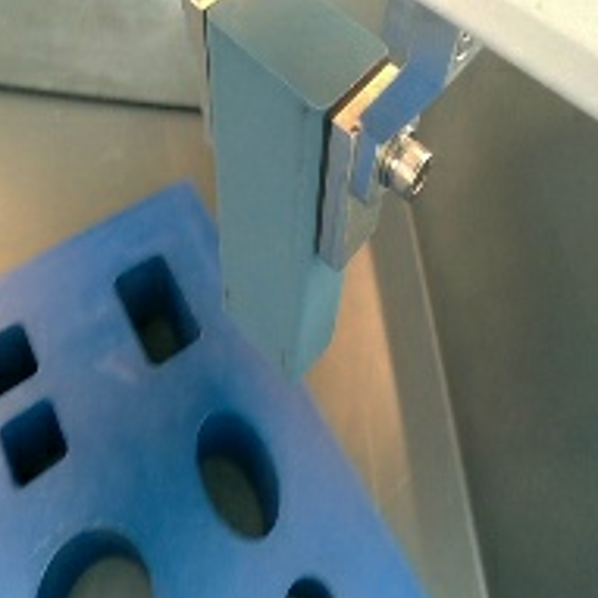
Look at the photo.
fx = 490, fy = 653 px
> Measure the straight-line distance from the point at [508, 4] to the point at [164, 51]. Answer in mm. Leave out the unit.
319
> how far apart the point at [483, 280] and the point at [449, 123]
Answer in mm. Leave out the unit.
94
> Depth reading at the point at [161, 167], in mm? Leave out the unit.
331
